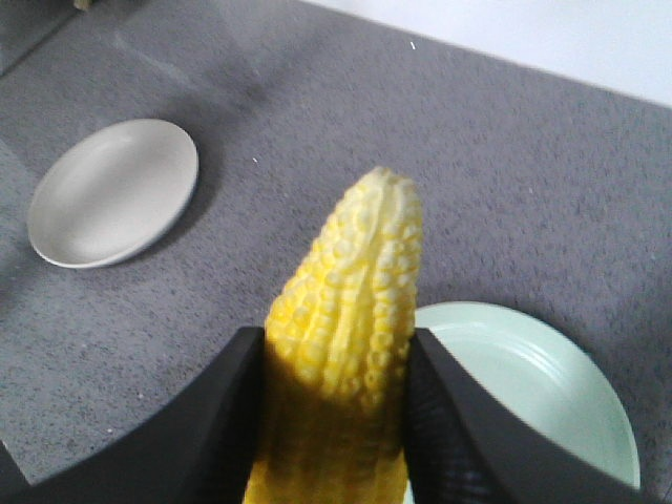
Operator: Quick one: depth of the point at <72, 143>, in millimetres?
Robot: 633 mm from the camera.
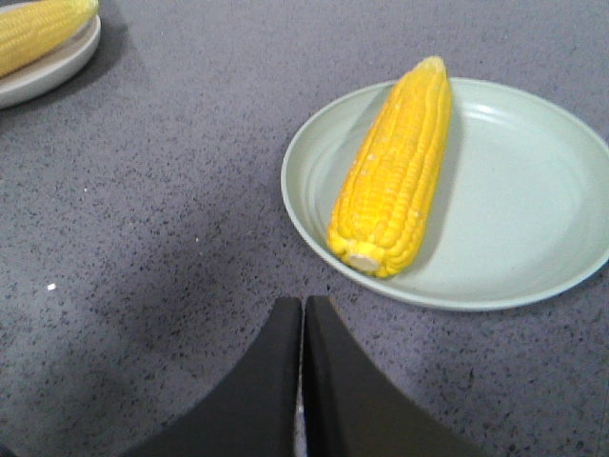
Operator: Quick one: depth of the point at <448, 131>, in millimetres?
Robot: 334 mm from the camera.
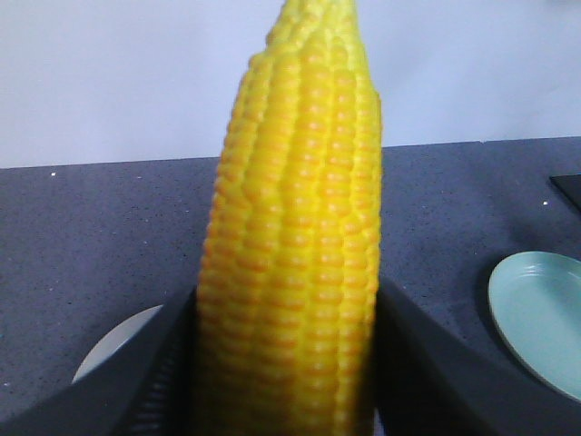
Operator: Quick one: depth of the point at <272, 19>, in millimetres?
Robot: 547 mm from the camera.
